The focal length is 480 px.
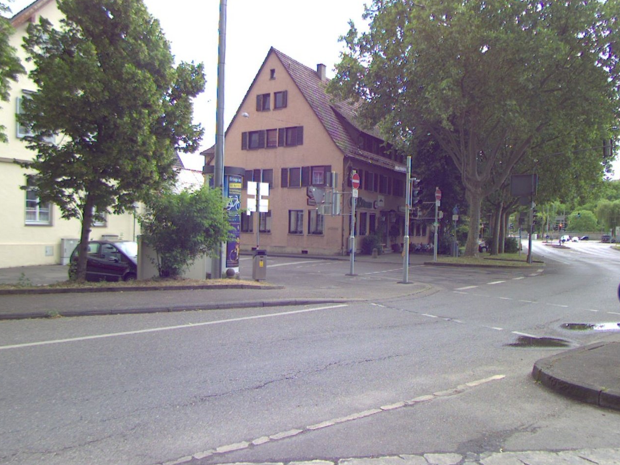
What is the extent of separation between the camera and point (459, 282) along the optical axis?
635 inches

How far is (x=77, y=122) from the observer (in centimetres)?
1089

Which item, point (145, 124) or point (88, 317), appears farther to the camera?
point (145, 124)

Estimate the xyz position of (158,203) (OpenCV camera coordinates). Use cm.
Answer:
(-382, -70, 1208)

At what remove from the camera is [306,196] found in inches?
1286

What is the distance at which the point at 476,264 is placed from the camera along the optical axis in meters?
25.3

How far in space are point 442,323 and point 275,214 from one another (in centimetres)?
2724

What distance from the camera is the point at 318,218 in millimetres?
39770

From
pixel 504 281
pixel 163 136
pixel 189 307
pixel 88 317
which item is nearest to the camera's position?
pixel 88 317

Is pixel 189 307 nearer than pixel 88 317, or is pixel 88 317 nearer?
pixel 88 317

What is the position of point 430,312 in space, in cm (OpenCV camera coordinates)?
(240, 152, 975)

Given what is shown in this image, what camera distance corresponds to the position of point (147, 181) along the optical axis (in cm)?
1131

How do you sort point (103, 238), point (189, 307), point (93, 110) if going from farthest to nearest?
point (103, 238)
point (93, 110)
point (189, 307)

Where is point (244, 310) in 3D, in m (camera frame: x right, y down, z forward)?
(-1.23, 1.41, 9.06)

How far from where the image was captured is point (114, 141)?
9.83 meters

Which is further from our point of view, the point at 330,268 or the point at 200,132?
the point at 330,268

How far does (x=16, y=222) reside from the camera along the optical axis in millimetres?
21058

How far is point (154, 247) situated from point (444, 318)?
277 inches

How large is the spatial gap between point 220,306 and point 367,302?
3.27 m

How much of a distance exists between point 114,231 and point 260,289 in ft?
52.9

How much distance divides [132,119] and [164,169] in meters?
2.30

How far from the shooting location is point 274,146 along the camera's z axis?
3520cm

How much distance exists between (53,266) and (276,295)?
48.0 feet
